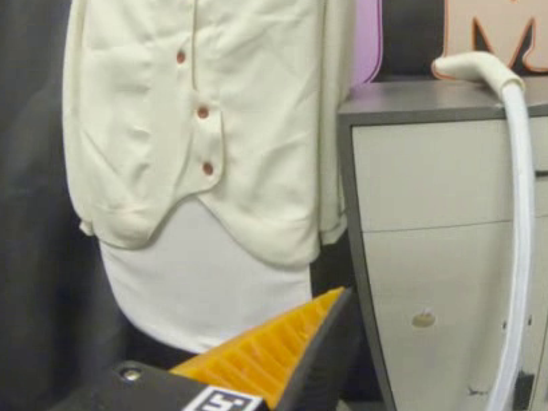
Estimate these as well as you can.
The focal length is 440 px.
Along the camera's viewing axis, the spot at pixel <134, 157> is 0.582 metres out.
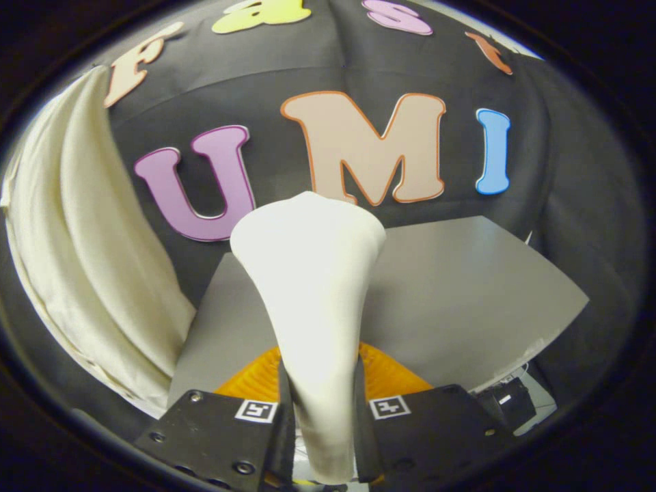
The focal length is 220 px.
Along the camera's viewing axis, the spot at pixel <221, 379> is 0.153 metres out.
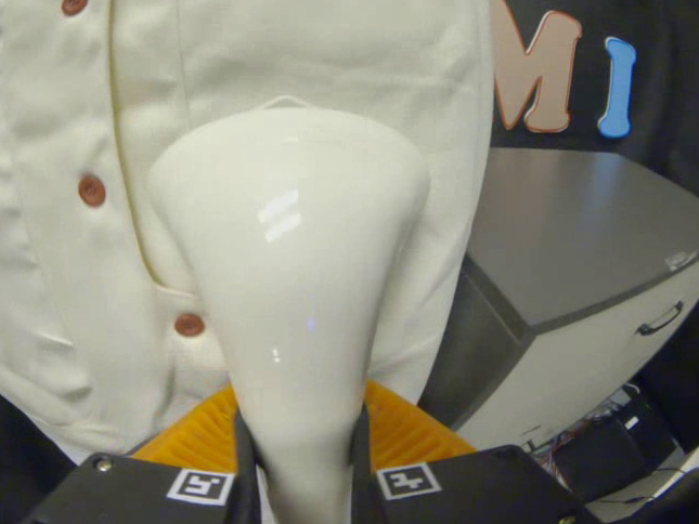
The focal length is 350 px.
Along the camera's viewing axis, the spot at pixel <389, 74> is 0.121 metres out.
